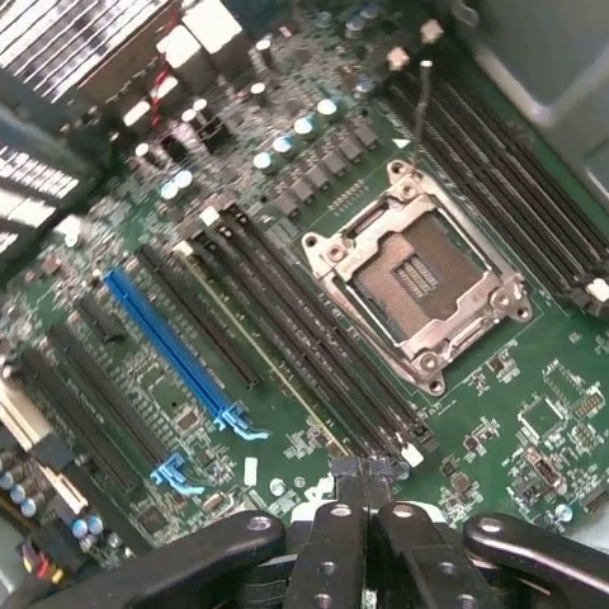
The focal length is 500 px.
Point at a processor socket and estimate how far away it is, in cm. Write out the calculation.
Position in the image: (414, 273)
Endpoints: (361, 212), (474, 341)
Span in the image = √((474 − 361)² + (341 − 212)²) = 171 px
Real span ≈ 8.4 cm
Depth = focal length × real span ÷ span in the image = 500 × 8.4 ÷ 171 = 24.6 cm
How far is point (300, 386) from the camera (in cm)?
25.2
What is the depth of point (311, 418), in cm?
25.2
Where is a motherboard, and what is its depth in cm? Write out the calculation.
Position in the image: (296, 288)
Endpoints: (123, 540), (560, 161)
Span in the image = √((560 − 123)² + (540 − 161)²) = 578 px
Real span ≈ 28.8 cm
Depth = focal length × real span ÷ span in the image = 500 × 28.8 ÷ 578 = 24.9 cm
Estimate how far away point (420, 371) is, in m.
0.243
